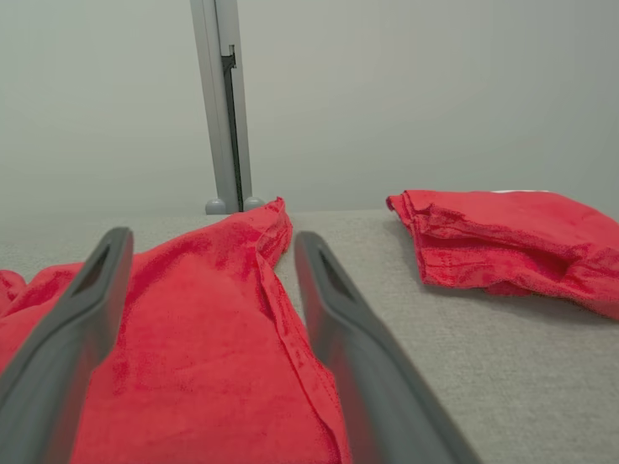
How far into the scene is pixel (240, 343), counting from the camera?
232 mm
Work out whether pixel (591, 266) or pixel (7, 313) is the more distant one.
pixel (591, 266)
what depth is pixel (230, 87) at
637 mm
Order pixel (460, 75) and pixel (568, 203) by distance to the camera: which is closest?
pixel (568, 203)
Guess how far pixel (202, 246) is from the lens.
293 mm
Can you estimate how far pixel (591, 266) is from pixel (230, 87)?
521 mm
